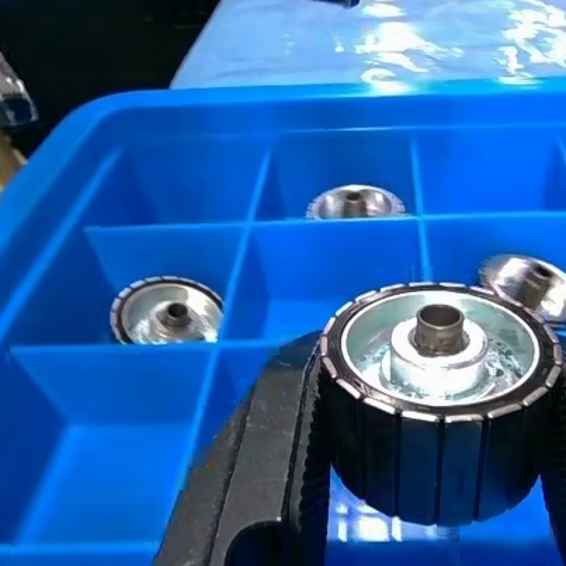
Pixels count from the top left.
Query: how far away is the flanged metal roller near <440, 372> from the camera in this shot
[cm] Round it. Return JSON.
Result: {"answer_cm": 8}
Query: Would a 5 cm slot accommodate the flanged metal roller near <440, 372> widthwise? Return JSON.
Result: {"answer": true}
